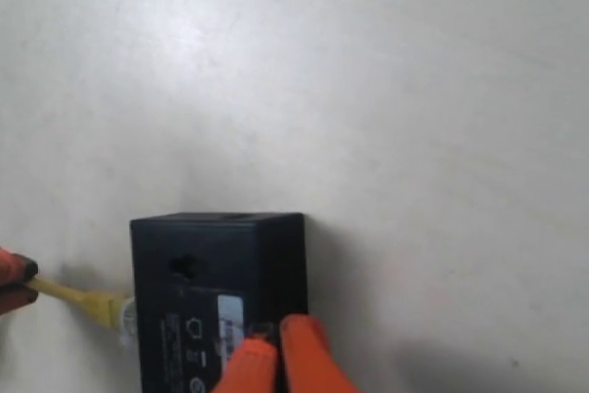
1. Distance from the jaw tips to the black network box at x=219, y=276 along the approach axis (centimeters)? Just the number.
0.8
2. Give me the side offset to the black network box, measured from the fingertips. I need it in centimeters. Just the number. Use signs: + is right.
-1.5
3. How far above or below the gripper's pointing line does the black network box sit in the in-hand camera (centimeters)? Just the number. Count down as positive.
-2.1
